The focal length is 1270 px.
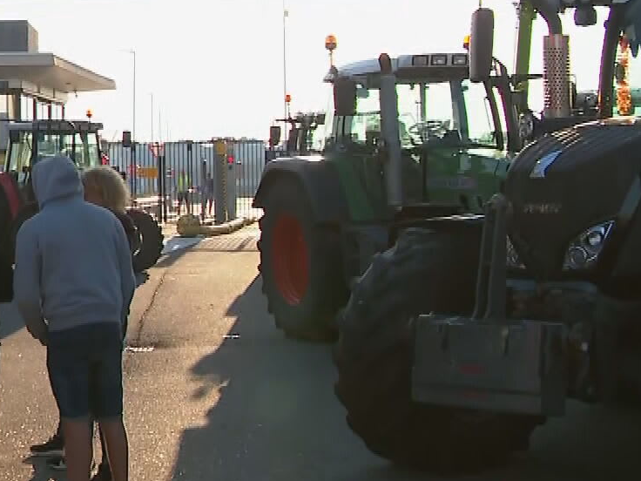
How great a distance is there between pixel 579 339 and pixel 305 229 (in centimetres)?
621

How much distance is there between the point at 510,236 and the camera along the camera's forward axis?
624 cm

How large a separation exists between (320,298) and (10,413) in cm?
361

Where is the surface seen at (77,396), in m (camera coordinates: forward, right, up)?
(5.80, -1.11, -0.71)

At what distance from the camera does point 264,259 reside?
12.7 metres

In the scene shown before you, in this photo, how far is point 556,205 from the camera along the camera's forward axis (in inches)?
237

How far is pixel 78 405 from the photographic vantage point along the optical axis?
5806 millimetres

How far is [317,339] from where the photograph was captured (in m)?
11.8

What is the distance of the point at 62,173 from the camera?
231 inches

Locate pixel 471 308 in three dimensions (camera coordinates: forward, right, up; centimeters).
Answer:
(638, 75, -33)

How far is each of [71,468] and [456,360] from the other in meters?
1.81

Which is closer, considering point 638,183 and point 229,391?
point 638,183

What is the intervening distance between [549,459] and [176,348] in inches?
206

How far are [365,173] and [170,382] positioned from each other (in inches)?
115

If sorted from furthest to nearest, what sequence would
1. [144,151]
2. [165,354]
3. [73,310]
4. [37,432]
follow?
[144,151] > [165,354] > [37,432] > [73,310]

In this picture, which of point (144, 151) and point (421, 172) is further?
point (144, 151)

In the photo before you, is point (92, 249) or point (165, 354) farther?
point (165, 354)

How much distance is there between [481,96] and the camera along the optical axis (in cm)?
1177

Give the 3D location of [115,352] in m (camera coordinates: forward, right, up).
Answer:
(5.88, -0.95, -0.51)

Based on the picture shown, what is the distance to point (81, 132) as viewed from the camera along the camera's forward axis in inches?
789

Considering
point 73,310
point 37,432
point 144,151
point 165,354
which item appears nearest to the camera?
point 73,310

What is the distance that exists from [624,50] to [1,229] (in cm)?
1040

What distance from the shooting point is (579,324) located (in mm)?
5678
